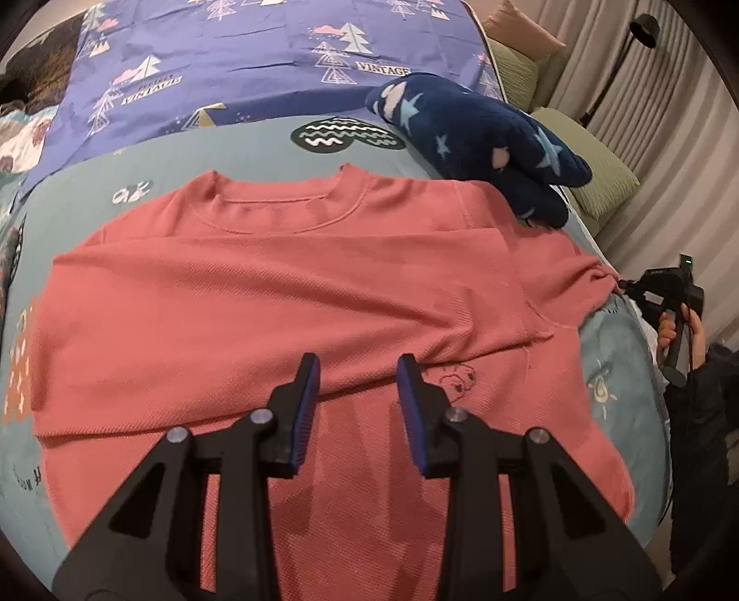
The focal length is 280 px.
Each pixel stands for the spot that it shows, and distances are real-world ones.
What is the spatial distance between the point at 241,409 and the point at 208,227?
0.423 feet

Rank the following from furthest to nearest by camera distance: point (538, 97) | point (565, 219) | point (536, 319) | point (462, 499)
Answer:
point (538, 97) > point (565, 219) > point (536, 319) > point (462, 499)

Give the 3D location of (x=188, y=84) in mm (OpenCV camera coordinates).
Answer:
(-370, -455, 417)

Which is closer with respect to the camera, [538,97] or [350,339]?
[350,339]

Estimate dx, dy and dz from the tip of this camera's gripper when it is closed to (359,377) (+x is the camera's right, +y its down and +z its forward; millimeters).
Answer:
(2, 8, 8)

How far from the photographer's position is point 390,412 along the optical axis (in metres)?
0.13

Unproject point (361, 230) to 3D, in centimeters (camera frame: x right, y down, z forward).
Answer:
(0.3, -4.4, 20.3)

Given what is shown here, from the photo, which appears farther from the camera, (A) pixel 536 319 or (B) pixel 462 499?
(A) pixel 536 319

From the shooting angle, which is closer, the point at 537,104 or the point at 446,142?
the point at 446,142

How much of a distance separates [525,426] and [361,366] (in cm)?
10.7

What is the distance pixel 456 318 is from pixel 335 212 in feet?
0.38

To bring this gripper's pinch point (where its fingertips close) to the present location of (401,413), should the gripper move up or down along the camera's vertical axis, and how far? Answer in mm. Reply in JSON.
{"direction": "down", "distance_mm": 26}

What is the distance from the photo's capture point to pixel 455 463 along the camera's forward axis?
0.06 metres

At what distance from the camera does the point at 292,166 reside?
0.24 metres

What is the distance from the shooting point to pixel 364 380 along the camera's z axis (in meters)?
0.14

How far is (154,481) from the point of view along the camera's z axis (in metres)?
0.04

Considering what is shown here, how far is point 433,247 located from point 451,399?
0.11m

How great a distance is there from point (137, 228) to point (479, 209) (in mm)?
275

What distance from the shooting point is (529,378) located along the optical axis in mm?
153

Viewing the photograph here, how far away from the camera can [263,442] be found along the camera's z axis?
67mm

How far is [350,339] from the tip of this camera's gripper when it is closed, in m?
0.02

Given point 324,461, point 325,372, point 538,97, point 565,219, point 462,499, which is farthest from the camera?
point 538,97

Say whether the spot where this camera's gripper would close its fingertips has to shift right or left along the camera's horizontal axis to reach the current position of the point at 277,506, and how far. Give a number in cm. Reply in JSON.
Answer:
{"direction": "left", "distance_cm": 3.5}

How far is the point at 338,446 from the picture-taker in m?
0.12

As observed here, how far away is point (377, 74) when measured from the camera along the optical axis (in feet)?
1.87

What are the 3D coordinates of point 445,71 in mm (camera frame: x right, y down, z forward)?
(276, -690, 661)
